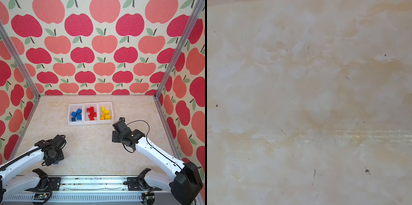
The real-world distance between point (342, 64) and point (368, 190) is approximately 106 mm.
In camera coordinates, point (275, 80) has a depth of 225 mm.
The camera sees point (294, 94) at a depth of 223 mm.
